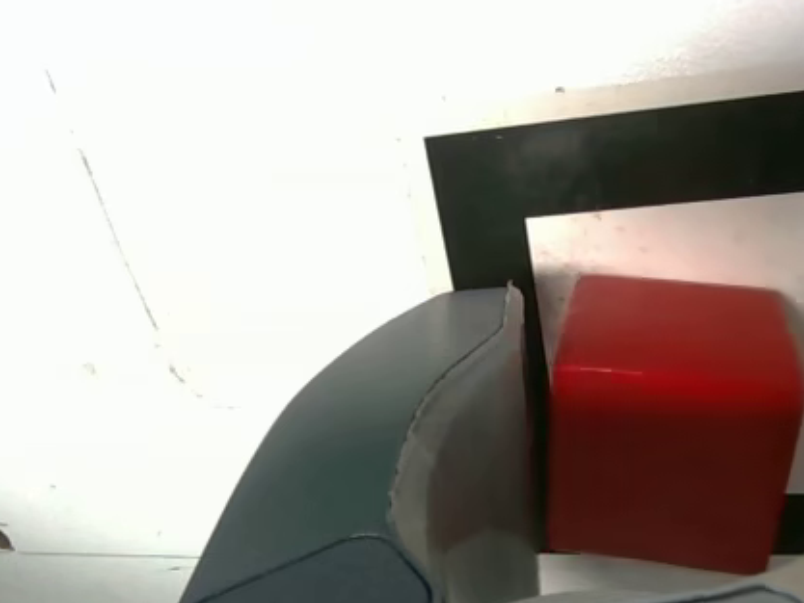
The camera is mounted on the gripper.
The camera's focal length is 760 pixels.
Input: How wide must the gripper open to fit around the red cube? Answer in centimetres.
Output: 3.9
